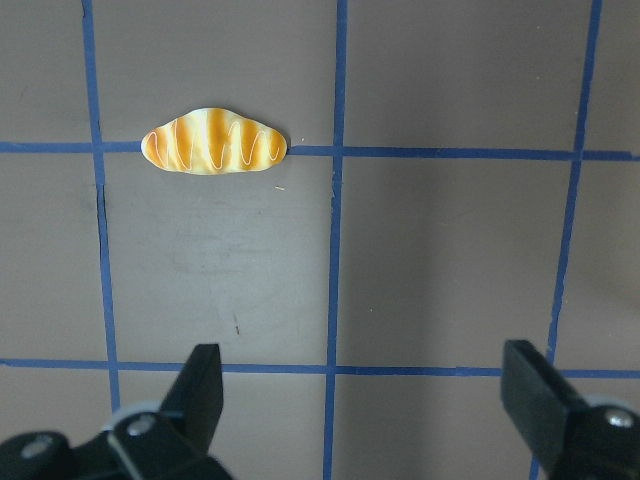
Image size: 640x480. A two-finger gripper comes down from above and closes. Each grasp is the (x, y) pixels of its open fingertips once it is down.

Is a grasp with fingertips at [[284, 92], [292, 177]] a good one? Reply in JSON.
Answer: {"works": false, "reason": "slips"}

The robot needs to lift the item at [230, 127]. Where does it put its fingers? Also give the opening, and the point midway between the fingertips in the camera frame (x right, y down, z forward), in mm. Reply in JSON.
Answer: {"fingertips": [[211, 97], [222, 183]], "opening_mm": 81, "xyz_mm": [-107, -94, 453]}

